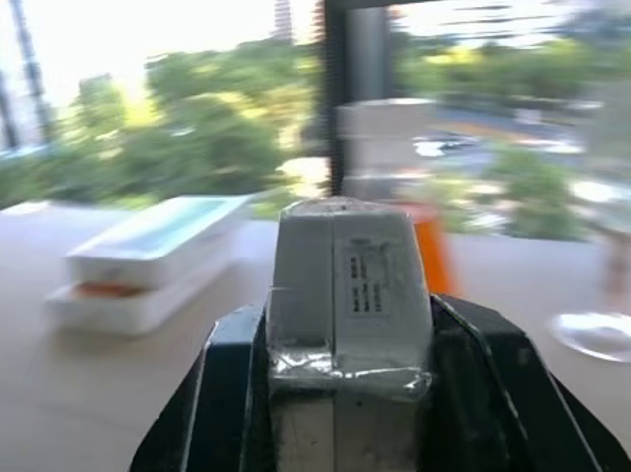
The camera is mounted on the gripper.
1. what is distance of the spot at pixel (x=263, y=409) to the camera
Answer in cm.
7.0 centimeters
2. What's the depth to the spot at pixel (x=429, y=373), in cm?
7.3 centimeters
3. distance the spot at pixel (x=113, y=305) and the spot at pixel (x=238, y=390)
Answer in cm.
38.6 centimeters
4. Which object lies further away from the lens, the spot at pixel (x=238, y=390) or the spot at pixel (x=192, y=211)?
the spot at pixel (x=192, y=211)
